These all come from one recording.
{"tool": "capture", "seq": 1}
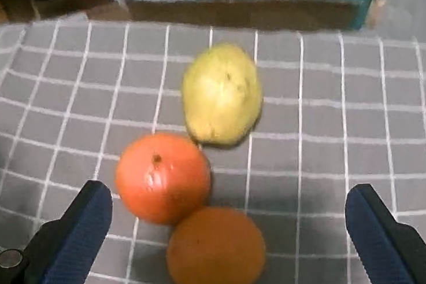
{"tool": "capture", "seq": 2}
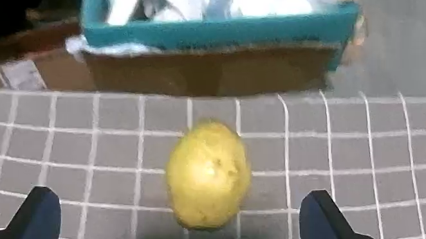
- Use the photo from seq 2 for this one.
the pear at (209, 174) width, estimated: 5.9 centimeters.
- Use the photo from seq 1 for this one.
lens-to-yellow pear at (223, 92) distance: 24.6 centimeters.
